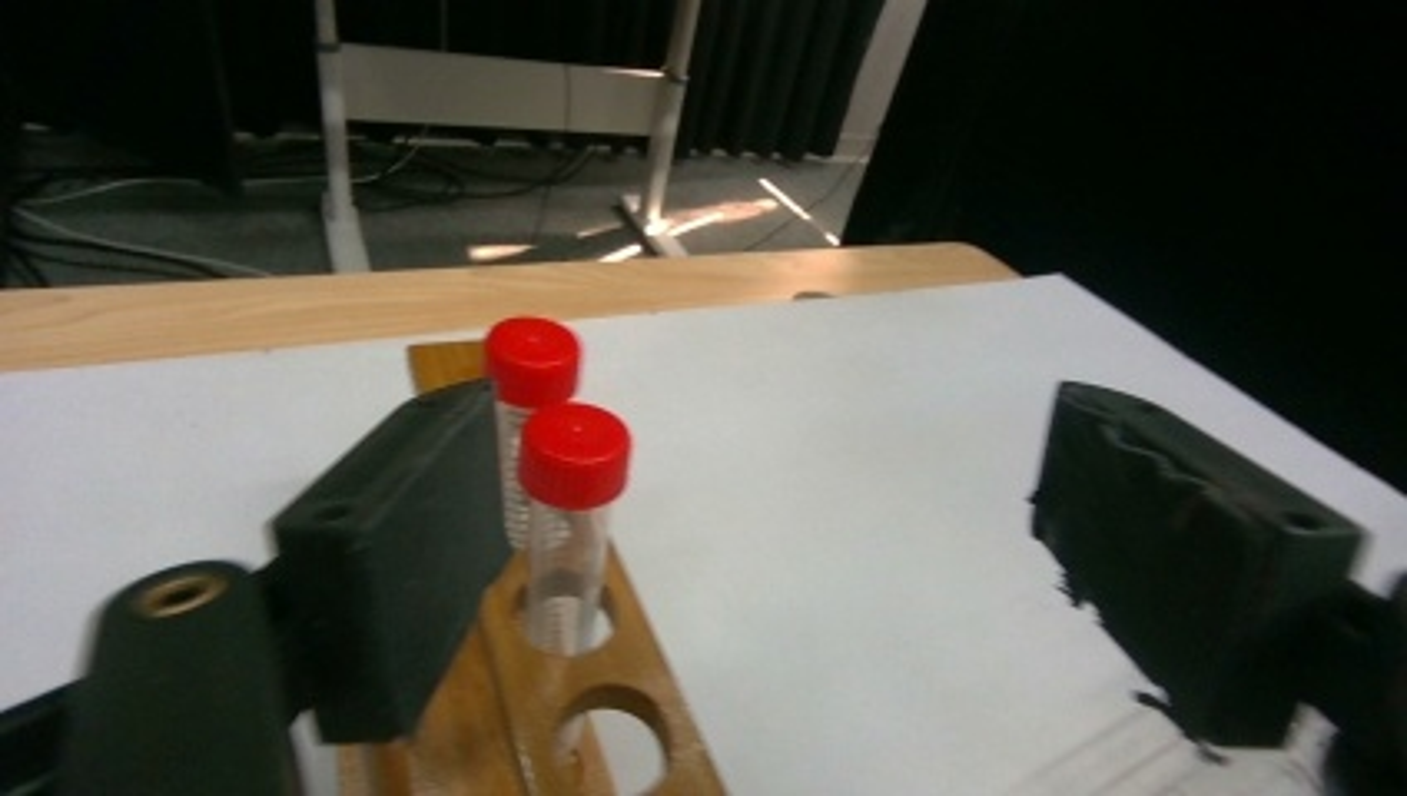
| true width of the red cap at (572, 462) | 1.9 centimetres |
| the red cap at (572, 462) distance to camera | 12.8 centimetres |
